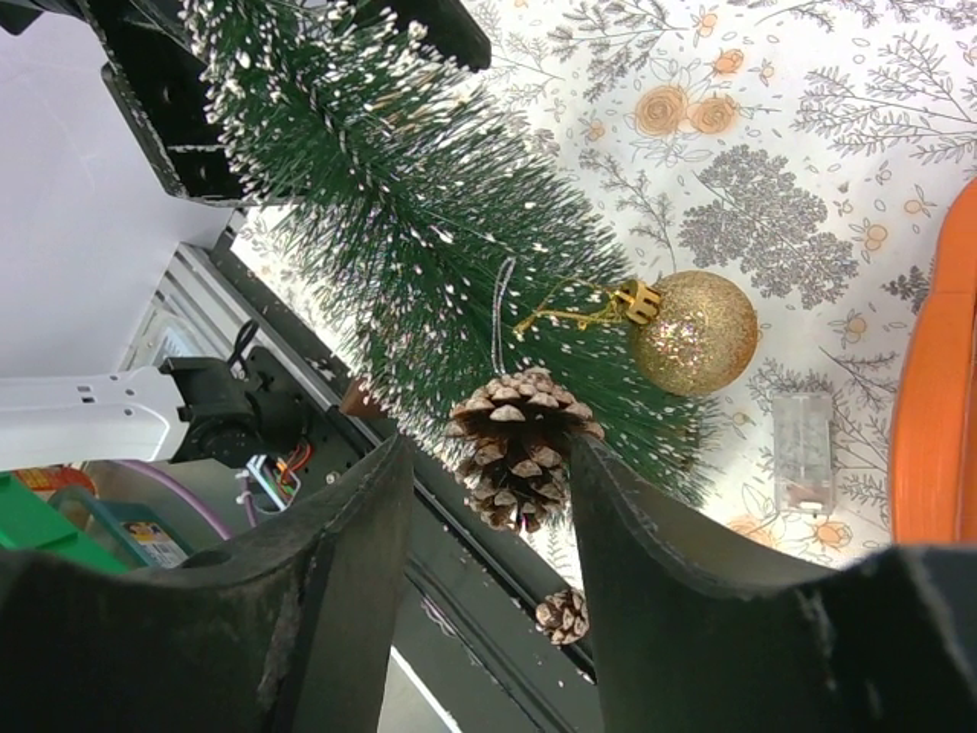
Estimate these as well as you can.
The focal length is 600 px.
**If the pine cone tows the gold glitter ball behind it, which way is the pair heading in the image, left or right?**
left

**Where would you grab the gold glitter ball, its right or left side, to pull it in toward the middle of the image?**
left

